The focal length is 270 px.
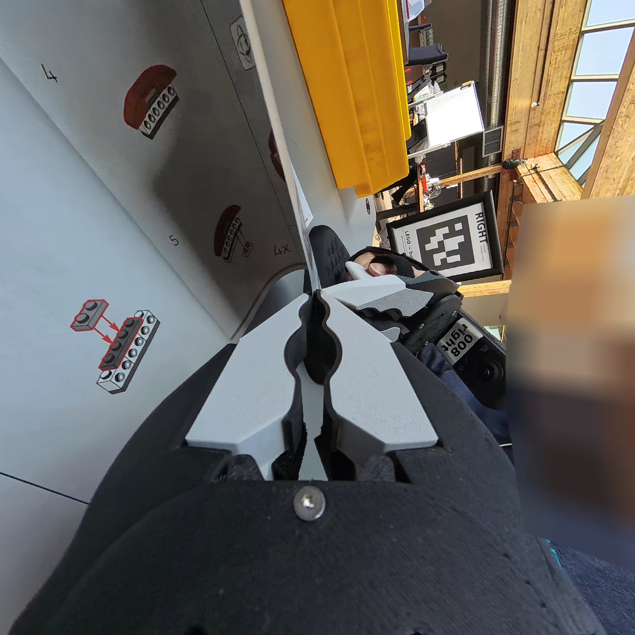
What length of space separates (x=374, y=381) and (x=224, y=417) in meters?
0.043

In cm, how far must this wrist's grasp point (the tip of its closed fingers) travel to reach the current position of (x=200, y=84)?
15.2

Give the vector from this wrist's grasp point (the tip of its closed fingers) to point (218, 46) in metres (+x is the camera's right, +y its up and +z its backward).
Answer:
(-0.064, 0.164, -0.023)

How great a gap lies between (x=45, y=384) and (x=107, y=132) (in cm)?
10.7

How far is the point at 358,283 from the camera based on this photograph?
179 millimetres

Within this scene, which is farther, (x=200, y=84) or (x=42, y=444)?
(x=200, y=84)

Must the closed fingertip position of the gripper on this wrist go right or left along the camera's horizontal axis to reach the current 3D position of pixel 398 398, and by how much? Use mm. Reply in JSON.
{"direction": "right", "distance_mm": 23}

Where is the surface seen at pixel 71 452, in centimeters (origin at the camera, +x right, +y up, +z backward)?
(-8.9, -4.9, -9.6)

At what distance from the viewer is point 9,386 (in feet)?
0.273

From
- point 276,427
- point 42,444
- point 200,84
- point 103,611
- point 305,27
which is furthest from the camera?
point 305,27

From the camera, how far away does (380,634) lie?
0.121ft

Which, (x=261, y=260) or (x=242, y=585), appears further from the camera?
(x=261, y=260)

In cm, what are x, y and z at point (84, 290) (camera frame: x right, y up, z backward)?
(-8.8, 1.0, -10.1)

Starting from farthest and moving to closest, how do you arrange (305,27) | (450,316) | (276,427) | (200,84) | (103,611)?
(305,27) → (450,316) → (200,84) → (276,427) → (103,611)

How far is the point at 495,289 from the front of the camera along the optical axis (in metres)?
4.859

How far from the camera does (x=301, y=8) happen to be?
0.922ft

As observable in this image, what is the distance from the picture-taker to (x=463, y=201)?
2.659ft

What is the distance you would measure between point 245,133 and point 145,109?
6.2 centimetres

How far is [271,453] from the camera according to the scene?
0.072 m

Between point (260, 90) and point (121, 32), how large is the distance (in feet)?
0.215

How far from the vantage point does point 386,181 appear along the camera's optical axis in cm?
36.9

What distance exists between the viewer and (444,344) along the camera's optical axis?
262 millimetres

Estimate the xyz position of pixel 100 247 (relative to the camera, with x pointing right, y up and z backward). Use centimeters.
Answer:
(-8.8, 2.8, -10.8)

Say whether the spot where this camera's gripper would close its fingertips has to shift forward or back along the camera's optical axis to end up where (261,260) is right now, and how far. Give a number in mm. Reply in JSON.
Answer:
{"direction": "forward", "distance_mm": 47}

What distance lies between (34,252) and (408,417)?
0.129 meters

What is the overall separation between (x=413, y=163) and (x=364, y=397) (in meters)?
4.826

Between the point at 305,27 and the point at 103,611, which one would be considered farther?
the point at 305,27
